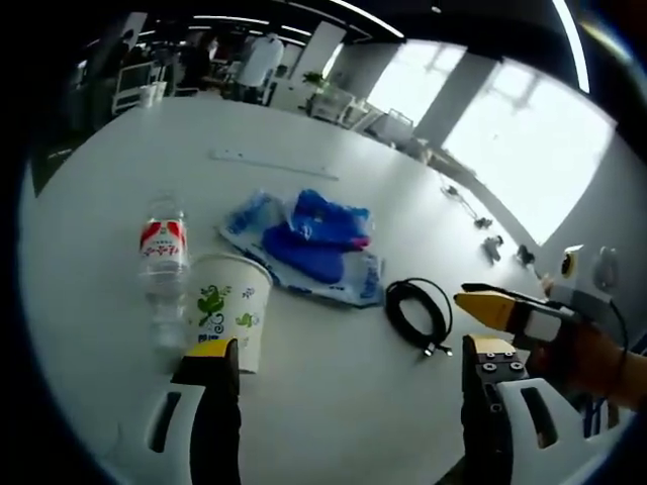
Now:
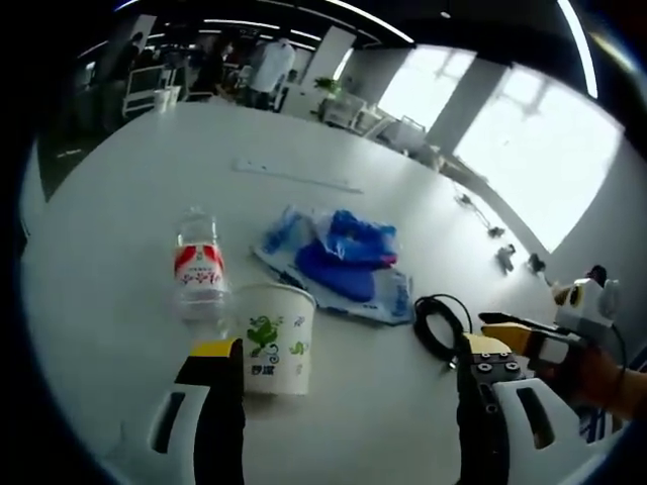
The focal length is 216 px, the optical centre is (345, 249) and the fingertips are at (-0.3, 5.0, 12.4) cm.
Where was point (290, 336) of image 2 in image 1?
[237, 306]
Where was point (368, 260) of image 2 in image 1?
[336, 241]
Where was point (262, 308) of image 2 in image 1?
[212, 278]
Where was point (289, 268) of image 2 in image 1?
[253, 247]
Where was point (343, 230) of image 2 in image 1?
[310, 211]
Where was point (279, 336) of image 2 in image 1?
[225, 306]
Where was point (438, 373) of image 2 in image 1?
[413, 359]
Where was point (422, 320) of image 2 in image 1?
[394, 304]
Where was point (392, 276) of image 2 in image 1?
[364, 258]
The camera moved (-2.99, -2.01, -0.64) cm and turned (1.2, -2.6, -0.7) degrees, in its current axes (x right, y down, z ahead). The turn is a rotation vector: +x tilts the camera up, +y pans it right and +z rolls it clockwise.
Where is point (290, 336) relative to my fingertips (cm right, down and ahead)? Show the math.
Match in image 1: (237, 306)
Lens distortion: too large to triangulate
Estimated depth ≈ 14.0 cm
Right of the camera ≈ -3.9 cm
Down from the camera ≈ 6.1 cm
From the fingertips = (right, down, depth) − fingertips = (-3.9, 6.1, 14.0) − (-0.3, 5.0, 12.4) = (-3.6, 1.1, 1.6) cm
Would closing now pinch that exact spot? no
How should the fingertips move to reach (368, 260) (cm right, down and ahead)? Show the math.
Match in image 1: (336, 241)
Lens distortion: small
Without the rotation = (336, 241) rotated by (-1.2, 2.6, 0.7) degrees = (346, 245)
Shift in x = 346 − 368 = -22 px
Pixels from centre = 346 − 345 = 1 px
Depth = (focal length × move right − pixels from centre × move ahead) ÷ shift = (216 × (-2.99) − 1 × (-0.64)) ÷ (-22) = (-645.84 − (-0.64)) ÷ (-22) = -645.2 ÷ (-22) = 29.3 cm
Right of the camera = (x − centre x) × depth ÷ focal length = (368 − 345) × 29.3 ÷ 216 = 3.1 cm
Down from the camera = (y − centre y) × depth ÷ focal length = (260 − 249) × 29.3 ÷ 216 = 1.5 cm
From the fingertips = (right, down, depth) − fingertips = (3.1, 1.5, 29.3) − (-0.3, 5.0, 12.4) = (3.4, -3.5, 16.9) cm
Would closing now pinch that exact spot? no
